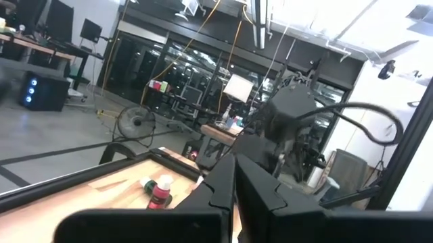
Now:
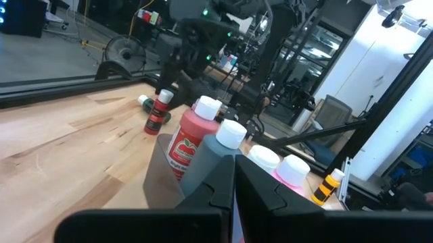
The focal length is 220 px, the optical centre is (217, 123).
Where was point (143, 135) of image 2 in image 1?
hidden
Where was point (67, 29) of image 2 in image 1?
[86, 101]
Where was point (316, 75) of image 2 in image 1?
[324, 126]
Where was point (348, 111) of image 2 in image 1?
[363, 163]
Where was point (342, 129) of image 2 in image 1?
[356, 198]
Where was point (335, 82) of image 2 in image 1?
[344, 135]
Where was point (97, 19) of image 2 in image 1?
[112, 91]
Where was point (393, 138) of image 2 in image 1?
[420, 190]
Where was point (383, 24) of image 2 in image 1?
[379, 77]
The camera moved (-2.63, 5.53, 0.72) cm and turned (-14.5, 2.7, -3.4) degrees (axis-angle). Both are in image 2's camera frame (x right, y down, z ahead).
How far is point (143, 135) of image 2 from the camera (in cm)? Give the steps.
Match in image 1: hidden, so can't triangulate
Depth ≈ 46.0 cm
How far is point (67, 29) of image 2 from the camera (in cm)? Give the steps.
Match in image 1: (86, 101)
Lens distortion: small
Corrected for the turn = (86, 101) rotated by (14.5, -2.7, 3.4) degrees = (66, 31)
Shift in y = 31 - 29 = 2 px, too small to triangulate
Depth ≈ 346.0 cm
